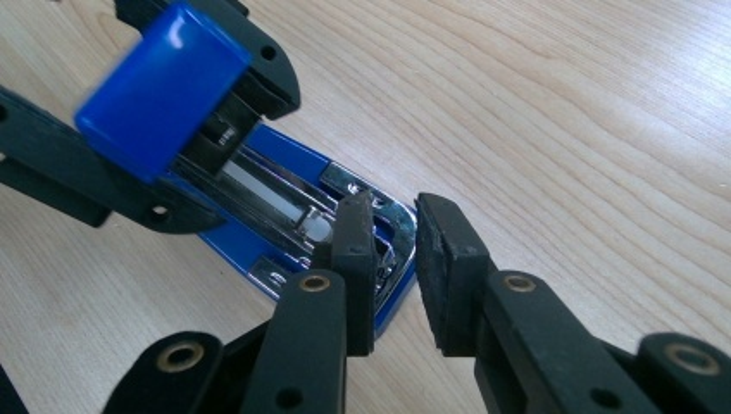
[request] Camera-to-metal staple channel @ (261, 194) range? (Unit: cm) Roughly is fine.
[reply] 13 cm.
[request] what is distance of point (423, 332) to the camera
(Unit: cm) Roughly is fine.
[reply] 14 cm.
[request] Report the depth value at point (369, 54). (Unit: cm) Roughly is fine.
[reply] 19 cm.
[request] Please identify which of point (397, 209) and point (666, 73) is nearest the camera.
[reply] Point (397, 209).
